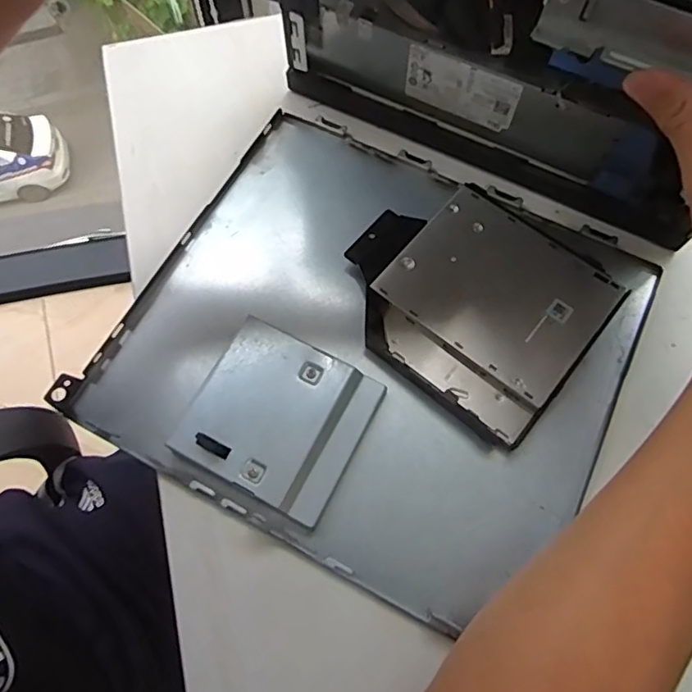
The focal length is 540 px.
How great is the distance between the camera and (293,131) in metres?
0.415

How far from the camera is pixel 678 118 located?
0.242 m

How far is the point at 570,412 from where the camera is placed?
1.075ft

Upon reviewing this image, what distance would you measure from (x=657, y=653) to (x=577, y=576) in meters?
0.034

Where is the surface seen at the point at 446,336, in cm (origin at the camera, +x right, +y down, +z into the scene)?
(6.2, -0.6, 33.6)

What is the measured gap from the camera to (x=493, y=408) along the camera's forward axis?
1.067 ft

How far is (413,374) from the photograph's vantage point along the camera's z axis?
331 mm

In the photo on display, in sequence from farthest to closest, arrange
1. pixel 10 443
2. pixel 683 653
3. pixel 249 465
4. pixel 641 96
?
pixel 10 443
pixel 249 465
pixel 641 96
pixel 683 653

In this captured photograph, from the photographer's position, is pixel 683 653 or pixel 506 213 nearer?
pixel 683 653

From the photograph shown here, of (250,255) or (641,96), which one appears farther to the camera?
(250,255)

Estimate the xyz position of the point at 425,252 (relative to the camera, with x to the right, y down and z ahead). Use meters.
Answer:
(0.052, -0.061, 0.357)

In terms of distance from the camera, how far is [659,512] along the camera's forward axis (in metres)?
0.209

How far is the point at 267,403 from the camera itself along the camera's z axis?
320 millimetres

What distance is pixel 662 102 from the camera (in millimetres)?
248

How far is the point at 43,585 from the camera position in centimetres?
47.0

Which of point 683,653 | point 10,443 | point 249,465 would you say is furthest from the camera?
point 10,443

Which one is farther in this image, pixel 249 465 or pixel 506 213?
pixel 506 213

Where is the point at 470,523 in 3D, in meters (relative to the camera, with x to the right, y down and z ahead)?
(0.071, 0.102, 0.313)

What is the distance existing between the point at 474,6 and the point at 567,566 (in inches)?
12.90

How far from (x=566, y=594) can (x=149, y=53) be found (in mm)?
476

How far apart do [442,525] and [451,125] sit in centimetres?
27.2

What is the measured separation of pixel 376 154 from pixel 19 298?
1.076 metres

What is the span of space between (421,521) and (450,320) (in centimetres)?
12.2
